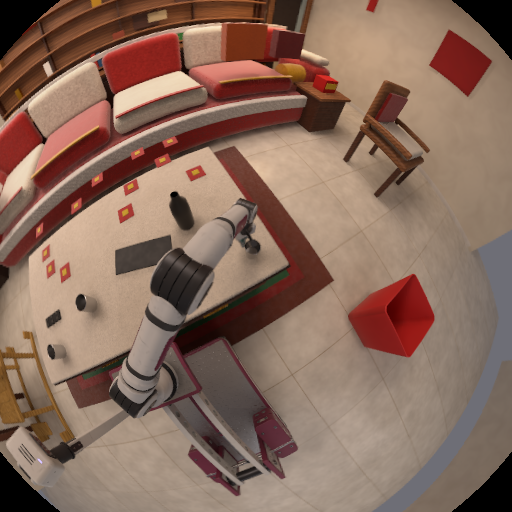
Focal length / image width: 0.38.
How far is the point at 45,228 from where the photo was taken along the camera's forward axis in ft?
3.739

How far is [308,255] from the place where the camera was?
144.8cm

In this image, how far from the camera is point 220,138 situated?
1827 mm

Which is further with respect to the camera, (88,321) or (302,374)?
(302,374)

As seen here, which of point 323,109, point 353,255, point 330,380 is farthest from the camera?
point 323,109

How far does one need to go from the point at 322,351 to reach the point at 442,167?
125.61 inches

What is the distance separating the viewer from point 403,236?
1.646 metres

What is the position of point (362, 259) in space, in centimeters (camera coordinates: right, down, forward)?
(91.3, 3.0, 149.4)

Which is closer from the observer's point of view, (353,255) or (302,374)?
(302,374)

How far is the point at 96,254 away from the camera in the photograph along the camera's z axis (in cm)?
81.4

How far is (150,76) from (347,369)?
3569 mm

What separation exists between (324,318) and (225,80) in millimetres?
2241

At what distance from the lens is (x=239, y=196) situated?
3.299 feet

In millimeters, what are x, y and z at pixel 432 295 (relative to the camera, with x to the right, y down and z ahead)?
(1910, 427, 1454)

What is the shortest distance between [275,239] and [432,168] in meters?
2.976

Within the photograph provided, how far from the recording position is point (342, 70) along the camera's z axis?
7.137 ft

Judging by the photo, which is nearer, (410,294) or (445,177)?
(410,294)

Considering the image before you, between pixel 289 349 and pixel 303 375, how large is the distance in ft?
0.746

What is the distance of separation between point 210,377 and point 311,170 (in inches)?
76.25

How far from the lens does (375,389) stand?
1120 millimetres

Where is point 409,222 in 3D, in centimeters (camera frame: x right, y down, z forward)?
(177.3, -38.7, 173.0)

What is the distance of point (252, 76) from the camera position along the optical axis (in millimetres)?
1413

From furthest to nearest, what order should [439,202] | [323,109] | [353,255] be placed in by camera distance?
[439,202] > [323,109] > [353,255]
